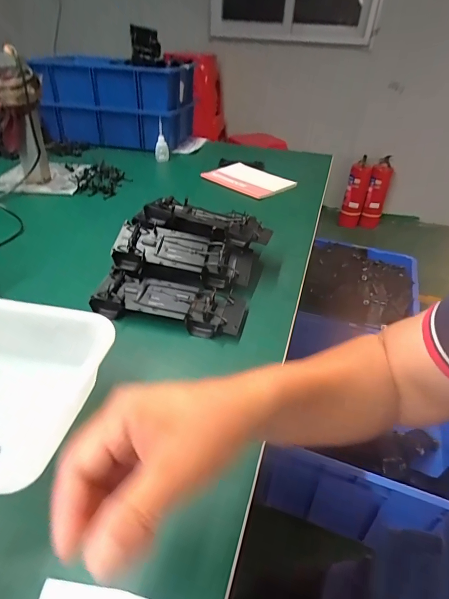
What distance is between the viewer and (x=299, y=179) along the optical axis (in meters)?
1.205

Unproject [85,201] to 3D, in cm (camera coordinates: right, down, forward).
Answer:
(-29.9, -21.1, 80.1)

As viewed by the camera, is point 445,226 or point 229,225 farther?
point 445,226

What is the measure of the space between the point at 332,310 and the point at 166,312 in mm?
941

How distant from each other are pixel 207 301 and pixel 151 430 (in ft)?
0.914

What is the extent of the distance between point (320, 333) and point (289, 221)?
0.369 metres

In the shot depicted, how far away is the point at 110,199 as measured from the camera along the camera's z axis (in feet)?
2.661

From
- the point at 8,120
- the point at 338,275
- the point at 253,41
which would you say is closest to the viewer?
the point at 8,120

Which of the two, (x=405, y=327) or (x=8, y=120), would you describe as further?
(x=8, y=120)

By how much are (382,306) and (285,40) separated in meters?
1.890

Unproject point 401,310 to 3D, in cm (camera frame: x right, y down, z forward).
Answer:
(62.0, 3.9, 130.2)

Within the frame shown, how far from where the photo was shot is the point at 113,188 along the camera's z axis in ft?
2.729

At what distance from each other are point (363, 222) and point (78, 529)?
8.938 feet

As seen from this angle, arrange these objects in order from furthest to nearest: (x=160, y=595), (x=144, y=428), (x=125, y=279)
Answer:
(x=125, y=279)
(x=160, y=595)
(x=144, y=428)

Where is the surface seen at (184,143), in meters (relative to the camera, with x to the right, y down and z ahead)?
(-0.129, -0.507, 1.207)

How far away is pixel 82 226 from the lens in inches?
31.94

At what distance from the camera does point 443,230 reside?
8.316 feet

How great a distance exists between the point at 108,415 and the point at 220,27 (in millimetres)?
2555

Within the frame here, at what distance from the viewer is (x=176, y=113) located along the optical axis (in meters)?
1.118

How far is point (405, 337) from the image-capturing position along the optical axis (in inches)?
12.68

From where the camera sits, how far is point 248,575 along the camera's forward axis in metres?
0.415

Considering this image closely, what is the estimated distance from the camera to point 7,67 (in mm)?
696

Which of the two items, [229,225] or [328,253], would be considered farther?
[328,253]
